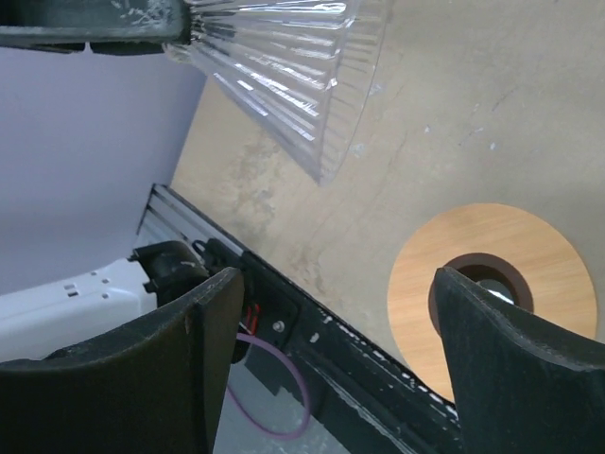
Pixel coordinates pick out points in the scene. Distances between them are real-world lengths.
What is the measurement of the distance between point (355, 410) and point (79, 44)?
0.396 metres

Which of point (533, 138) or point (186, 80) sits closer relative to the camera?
point (533, 138)

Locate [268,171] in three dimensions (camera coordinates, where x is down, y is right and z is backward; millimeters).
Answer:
(-74, -44, -563)

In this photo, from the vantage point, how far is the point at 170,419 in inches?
3.51

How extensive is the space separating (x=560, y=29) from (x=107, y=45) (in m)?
0.356

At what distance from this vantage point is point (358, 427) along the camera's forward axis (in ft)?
1.387

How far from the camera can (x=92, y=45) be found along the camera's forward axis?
0.190m

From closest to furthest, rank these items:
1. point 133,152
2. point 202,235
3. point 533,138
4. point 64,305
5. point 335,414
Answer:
point 533,138, point 64,305, point 335,414, point 202,235, point 133,152

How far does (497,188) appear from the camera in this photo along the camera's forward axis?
361mm

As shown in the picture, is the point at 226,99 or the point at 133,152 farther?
the point at 133,152

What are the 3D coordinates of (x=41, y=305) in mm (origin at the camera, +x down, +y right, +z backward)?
(70, -229, -381)

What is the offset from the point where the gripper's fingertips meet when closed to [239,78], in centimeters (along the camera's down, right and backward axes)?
(-7.5, -3.7, -1.3)

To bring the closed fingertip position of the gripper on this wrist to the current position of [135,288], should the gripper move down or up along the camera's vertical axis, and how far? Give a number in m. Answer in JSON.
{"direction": "down", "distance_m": 0.043}

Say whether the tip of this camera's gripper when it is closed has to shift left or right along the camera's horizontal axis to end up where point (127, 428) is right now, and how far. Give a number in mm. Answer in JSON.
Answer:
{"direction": "left", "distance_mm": 43}

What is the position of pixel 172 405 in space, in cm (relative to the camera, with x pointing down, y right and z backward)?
(3.8, -2.8, -9.0)

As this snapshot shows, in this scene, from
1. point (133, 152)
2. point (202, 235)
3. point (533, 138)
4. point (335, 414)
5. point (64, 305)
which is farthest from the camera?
point (133, 152)

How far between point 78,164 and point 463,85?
549 millimetres

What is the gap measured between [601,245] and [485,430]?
287mm

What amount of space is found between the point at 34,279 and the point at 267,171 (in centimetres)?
41.3

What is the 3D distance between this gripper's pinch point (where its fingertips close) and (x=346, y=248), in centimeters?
32.0

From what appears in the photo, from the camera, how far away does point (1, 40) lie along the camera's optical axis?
16.3cm

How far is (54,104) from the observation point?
58.7 cm

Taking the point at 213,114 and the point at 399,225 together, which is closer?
the point at 399,225

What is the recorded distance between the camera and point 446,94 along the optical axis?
403 millimetres

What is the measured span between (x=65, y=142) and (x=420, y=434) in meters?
0.598

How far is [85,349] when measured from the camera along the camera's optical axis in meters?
0.081

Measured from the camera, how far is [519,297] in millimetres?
213
